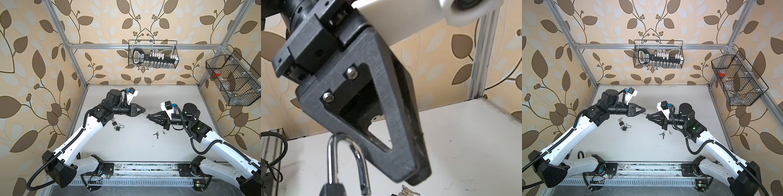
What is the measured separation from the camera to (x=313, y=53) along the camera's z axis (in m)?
0.14

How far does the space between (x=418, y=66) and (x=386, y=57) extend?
2.271 ft

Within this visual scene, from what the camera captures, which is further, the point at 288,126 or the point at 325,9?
the point at 288,126

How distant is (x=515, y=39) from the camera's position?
0.77 meters

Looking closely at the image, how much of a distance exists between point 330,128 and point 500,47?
80.0cm

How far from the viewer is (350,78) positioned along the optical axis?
13.7cm

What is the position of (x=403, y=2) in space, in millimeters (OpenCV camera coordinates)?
(6, -59, 158)

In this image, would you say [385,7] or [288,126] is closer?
[385,7]

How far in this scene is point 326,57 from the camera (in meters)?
0.14

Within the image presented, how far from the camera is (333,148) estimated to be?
0.10 metres

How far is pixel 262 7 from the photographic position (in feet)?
0.62

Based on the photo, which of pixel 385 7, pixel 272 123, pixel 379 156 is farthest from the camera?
pixel 272 123

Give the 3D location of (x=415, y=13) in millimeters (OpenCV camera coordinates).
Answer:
(14, -55, 167)

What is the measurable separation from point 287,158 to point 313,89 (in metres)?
0.55

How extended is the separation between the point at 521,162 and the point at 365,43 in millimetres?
596

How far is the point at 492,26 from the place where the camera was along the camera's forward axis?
32.47 inches

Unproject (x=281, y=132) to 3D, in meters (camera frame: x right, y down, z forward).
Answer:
(-0.385, 0.111, 0.698)

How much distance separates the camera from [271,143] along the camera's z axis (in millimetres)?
636

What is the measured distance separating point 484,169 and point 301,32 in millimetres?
560

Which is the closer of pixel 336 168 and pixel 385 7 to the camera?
pixel 336 168

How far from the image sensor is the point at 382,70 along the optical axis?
0.425 feet

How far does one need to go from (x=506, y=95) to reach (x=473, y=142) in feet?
0.80

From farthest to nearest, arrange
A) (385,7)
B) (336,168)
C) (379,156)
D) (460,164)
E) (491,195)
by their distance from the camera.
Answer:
(460,164)
(491,195)
(385,7)
(379,156)
(336,168)
